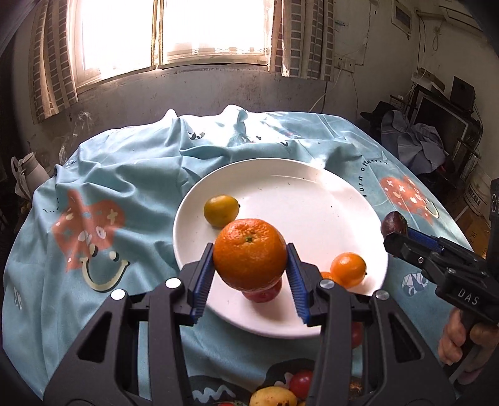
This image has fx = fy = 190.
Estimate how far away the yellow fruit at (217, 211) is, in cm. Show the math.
True span ~ 4.2 cm
Opposite edges: (206, 220), (235, 199)
Span in pixels = sqrt((235 - 206)**2 + (220 - 199)**2) = 36 px
Depth = focal length * true span / span in pixels = 190 * 4.2 / 36 = 22.2 cm
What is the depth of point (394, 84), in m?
0.895
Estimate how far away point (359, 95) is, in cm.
97.4
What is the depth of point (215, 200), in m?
0.216
